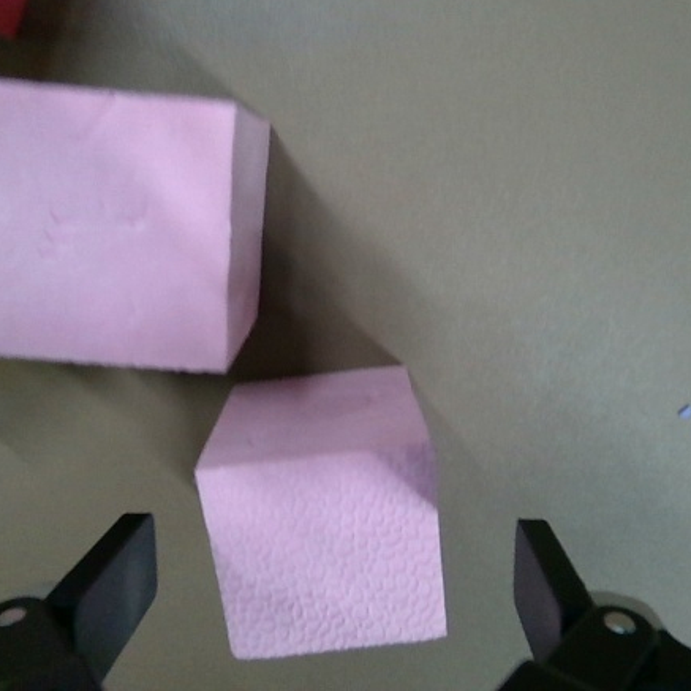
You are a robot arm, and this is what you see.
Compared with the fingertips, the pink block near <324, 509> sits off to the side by 2 mm left.
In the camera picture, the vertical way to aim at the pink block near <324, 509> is up.
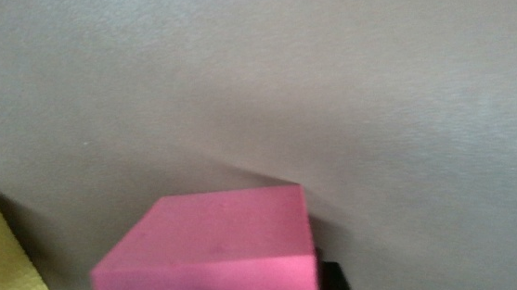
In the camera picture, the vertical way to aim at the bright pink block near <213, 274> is up.
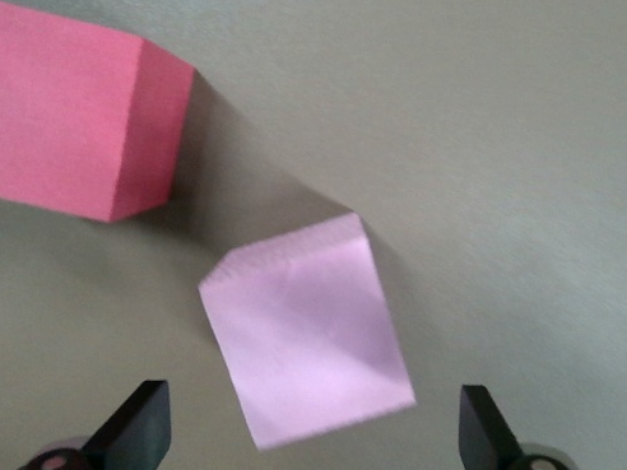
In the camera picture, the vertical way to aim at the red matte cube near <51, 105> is up.
